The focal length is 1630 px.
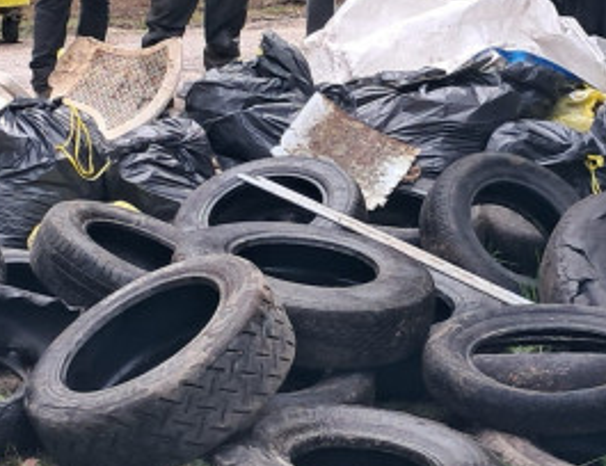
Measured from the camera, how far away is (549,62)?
715 centimetres

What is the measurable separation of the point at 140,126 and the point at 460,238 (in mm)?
1811

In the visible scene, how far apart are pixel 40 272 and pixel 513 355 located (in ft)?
5.13

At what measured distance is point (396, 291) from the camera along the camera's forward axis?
194 inches

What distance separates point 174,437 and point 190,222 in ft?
5.47

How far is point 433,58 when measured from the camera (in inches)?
293

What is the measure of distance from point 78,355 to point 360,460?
0.86 metres

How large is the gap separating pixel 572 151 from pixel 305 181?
3.66 ft

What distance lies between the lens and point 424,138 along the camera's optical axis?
6.67 m

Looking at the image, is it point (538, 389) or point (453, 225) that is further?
point (453, 225)

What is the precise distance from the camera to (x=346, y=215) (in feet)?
19.0

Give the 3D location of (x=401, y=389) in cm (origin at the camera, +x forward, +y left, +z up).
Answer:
(507, -31, -48)

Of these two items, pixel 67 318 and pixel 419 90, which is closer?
pixel 67 318

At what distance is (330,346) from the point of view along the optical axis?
188 inches

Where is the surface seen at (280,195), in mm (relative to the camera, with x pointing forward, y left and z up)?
(5872, 82, 136)

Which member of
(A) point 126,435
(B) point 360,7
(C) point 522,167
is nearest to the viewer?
(A) point 126,435

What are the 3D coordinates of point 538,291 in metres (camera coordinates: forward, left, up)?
(5.59, -0.81, -0.20)

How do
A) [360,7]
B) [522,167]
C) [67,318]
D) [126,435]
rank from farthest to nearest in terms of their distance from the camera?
[360,7]
[522,167]
[67,318]
[126,435]

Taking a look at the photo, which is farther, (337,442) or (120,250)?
(120,250)

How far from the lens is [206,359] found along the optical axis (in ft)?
13.9

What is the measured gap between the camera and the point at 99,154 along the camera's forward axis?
6.42m

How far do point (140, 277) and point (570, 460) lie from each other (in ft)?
4.56

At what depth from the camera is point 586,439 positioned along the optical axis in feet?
15.4
